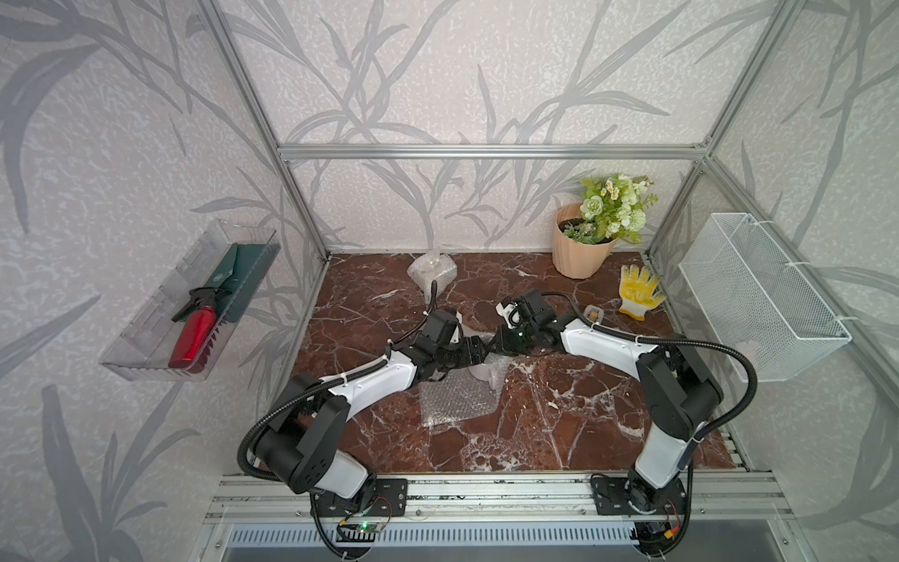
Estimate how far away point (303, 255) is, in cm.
115.1
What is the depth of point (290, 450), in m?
0.442
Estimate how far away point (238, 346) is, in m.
0.840
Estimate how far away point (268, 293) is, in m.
0.963
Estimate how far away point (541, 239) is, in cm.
124.4
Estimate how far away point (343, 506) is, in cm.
68.5
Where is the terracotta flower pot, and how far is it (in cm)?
(567, 251), 105.1 cm
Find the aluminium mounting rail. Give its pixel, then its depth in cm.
(545, 498), 76.5 cm
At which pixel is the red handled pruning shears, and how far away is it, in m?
(197, 319), 0.620 m
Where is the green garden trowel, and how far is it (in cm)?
(237, 274), 73.5 cm
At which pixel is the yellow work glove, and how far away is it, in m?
(636, 292), 1.115 m
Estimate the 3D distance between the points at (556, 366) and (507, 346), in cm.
22.8
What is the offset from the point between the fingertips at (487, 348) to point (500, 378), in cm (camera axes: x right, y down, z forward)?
3.1, 6.5, -5.1
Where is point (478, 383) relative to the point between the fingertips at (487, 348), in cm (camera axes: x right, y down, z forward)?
-2.3, 9.7, 1.8
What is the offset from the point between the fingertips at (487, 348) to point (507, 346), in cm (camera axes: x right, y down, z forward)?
4.3, -2.1, -9.4
